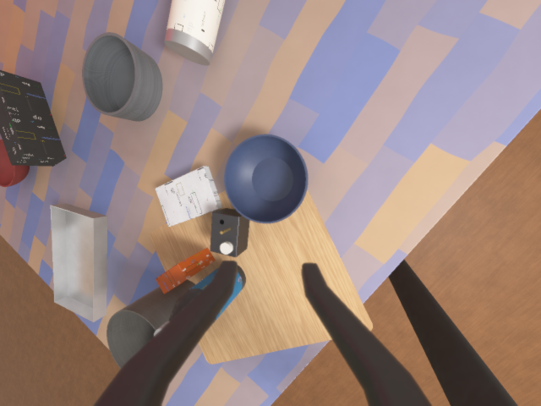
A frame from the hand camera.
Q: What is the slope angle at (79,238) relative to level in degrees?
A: 0 degrees
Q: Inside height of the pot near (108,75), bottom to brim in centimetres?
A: 4.9 centimeters
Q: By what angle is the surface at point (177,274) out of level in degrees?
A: 1 degree
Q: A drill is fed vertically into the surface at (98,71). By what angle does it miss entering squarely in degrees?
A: 88 degrees
